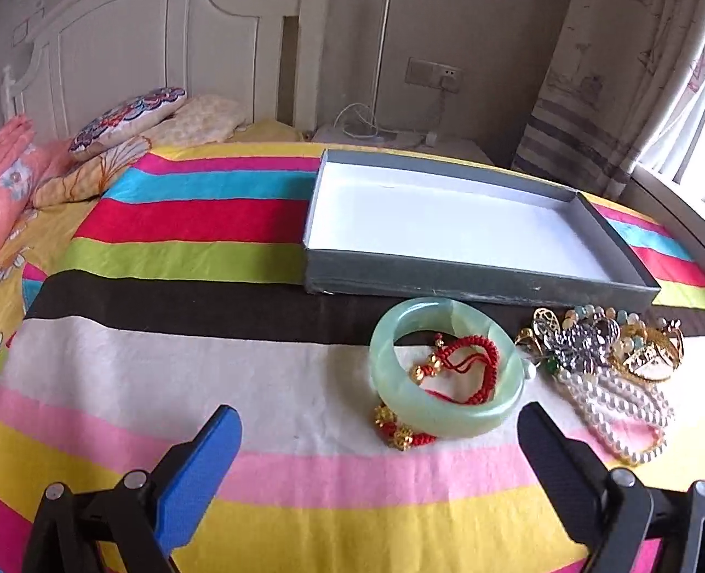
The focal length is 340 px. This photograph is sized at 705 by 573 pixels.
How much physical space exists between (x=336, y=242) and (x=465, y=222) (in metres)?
0.117

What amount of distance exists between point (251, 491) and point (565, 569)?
14.2 cm

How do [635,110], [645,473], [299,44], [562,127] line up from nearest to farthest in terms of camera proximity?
[645,473]
[635,110]
[562,127]
[299,44]

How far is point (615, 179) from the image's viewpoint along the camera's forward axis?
1.642 ft

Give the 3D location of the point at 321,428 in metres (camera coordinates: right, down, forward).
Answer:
(-0.014, 0.062, 0.138)

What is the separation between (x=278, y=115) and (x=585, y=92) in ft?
2.872

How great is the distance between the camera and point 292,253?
22.8cm

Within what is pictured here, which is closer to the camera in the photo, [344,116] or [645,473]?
[645,473]

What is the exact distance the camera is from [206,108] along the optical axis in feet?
2.618

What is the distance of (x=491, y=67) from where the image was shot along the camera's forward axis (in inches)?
32.76

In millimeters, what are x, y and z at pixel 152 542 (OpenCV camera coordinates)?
(-42, 50, 44)

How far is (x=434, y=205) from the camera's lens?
29.2 cm

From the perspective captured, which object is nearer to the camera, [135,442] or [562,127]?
[135,442]

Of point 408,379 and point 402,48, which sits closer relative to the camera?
point 408,379

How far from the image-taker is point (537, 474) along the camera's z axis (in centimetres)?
8.1

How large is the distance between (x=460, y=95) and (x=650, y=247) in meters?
0.810

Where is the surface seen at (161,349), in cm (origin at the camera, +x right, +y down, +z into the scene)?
(-10.5, 3.2, 16.1)

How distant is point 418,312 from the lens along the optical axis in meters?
0.170

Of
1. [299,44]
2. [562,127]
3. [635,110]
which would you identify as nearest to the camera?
[635,110]

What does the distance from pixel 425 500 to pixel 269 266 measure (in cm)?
16.5

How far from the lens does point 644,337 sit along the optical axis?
166 mm

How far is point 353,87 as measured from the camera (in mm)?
914

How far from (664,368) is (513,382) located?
169mm
